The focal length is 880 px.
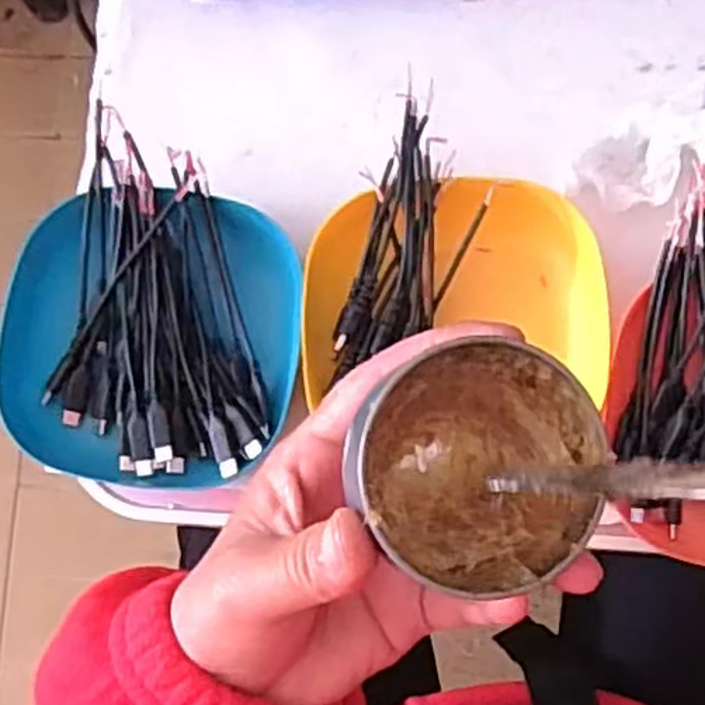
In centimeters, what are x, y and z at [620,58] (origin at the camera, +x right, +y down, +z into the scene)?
(13.9, -14.8, 47.0)

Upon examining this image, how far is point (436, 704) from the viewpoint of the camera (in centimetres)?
43.0

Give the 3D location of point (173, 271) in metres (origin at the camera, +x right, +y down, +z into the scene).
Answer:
(-0.085, -0.036, 0.442)

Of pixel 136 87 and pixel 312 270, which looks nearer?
pixel 312 270

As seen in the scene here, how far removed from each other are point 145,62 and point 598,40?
0.773 ft

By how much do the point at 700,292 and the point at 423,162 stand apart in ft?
0.46

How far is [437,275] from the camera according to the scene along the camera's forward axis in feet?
1.40

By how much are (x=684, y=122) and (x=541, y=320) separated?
0.362 feet

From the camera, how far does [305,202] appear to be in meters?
0.46

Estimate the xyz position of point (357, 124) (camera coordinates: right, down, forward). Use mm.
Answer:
(4, -114, 475)

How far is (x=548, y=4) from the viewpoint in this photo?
48.3cm

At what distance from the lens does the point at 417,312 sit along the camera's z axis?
42.5 centimetres

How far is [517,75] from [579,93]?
1.29 inches

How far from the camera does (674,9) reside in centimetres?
47.3

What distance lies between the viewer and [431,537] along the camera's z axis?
0.744 feet

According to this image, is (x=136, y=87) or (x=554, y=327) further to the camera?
(x=136, y=87)

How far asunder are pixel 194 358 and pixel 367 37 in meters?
0.19

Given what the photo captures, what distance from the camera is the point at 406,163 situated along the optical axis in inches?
16.77

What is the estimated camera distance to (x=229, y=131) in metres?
0.48

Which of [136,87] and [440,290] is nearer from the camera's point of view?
[440,290]

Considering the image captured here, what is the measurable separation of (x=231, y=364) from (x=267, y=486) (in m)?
0.17
